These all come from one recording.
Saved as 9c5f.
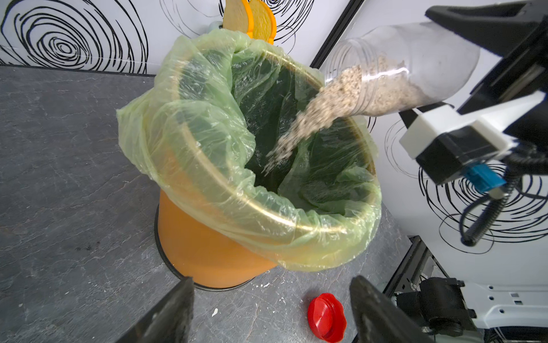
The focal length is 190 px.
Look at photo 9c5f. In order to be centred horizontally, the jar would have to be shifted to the left.
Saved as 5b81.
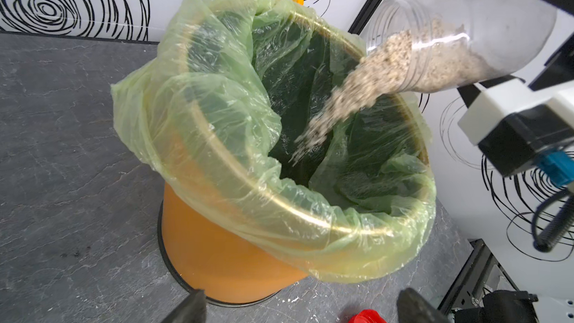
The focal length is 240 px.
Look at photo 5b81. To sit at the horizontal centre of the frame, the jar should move left.
